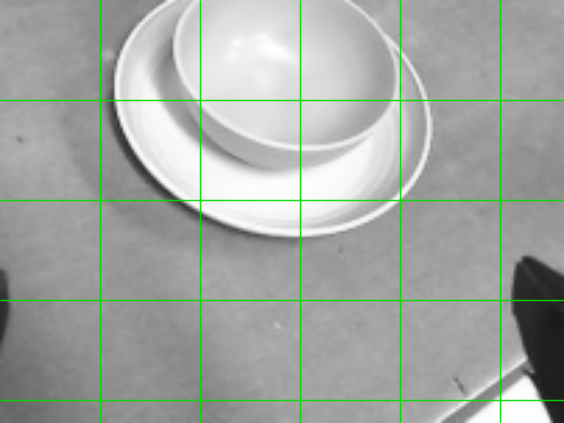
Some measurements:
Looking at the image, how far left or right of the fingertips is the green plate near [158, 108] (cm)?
The lateral offset of the green plate near [158, 108] from the gripper fingertips is 6.7 cm left.
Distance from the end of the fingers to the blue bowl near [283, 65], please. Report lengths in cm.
Measured at the fingertips, my distance to the blue bowl near [283, 65] is 37.5 cm.
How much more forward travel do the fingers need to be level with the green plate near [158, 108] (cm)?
The fingertips would come level with the green plate near [158, 108] after a forward move of 32.3 cm.
